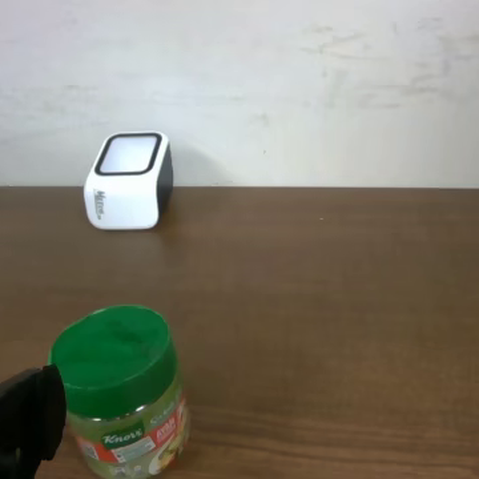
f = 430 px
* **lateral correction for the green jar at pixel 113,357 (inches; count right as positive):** -3.2
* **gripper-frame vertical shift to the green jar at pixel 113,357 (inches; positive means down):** 3.2
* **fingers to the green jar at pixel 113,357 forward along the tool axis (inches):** 4.3
